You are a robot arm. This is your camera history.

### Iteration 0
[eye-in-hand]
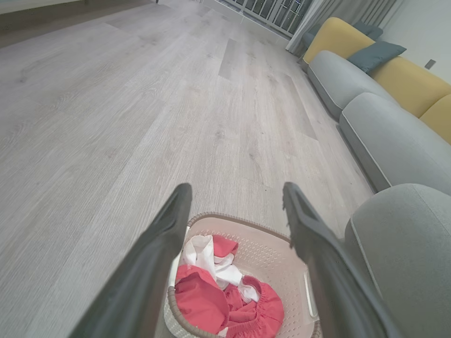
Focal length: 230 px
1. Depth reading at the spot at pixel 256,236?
553 mm
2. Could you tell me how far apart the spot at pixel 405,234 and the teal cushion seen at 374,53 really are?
2590 mm

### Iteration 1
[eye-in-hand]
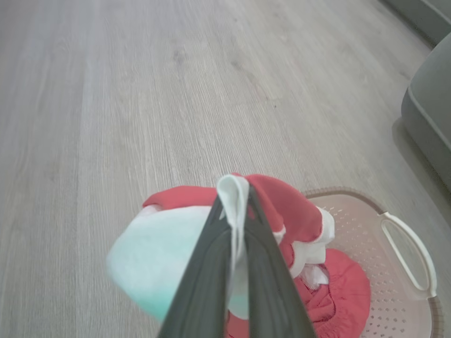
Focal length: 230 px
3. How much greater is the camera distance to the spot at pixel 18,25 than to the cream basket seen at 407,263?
446 mm
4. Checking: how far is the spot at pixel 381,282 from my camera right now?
333 mm

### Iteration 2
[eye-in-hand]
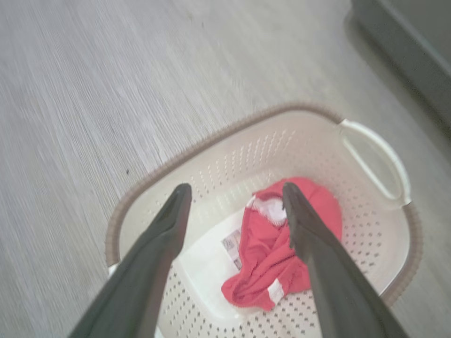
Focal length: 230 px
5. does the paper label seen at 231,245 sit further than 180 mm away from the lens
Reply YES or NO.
YES
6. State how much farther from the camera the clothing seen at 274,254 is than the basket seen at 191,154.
57 mm
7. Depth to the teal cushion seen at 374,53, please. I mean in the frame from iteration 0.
2343 mm
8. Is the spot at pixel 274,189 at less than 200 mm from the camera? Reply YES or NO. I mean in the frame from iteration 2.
NO
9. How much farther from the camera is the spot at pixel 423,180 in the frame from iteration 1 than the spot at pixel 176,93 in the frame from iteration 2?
69 mm
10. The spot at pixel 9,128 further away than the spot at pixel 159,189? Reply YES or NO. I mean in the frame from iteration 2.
YES
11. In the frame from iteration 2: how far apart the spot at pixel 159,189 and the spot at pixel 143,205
23 mm
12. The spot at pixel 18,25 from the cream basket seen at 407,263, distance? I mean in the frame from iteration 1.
1197 mm
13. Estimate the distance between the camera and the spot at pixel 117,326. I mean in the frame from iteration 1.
382 mm
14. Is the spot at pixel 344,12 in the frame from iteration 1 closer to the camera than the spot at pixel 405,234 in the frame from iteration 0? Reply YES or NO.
NO
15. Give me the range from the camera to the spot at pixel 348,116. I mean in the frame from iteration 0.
1654 mm
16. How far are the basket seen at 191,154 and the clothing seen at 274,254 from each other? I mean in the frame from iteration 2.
175 mm
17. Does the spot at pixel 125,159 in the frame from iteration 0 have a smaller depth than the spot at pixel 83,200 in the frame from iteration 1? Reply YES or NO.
NO
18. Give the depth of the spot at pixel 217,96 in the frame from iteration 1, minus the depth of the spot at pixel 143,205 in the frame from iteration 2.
372 mm
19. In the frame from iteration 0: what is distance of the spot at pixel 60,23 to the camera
1166 mm
